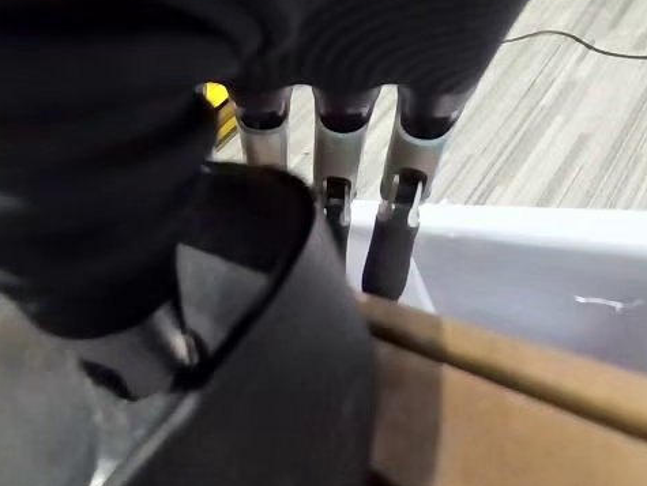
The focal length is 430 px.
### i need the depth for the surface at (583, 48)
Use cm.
124.5 cm

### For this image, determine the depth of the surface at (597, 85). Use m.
1.104 m

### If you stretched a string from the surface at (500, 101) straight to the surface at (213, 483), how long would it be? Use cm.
135.2 cm

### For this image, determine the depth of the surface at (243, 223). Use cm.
9.9 cm

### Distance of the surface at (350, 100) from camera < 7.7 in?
yes

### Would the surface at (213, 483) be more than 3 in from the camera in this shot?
no

